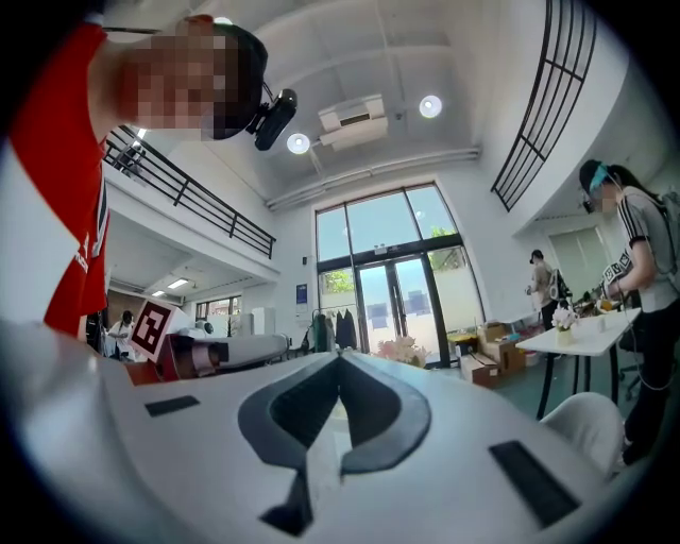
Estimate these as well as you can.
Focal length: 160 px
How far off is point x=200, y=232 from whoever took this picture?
2.20 meters or so.
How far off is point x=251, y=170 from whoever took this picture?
3.59 meters or so.
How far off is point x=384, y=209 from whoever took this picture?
3.99 meters or so.
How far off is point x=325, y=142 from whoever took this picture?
3.23 meters or so.
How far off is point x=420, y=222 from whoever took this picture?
3.61 meters or so.
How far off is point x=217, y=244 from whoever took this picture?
2.58 meters or so.
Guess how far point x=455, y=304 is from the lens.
Maybe 2.89 meters.
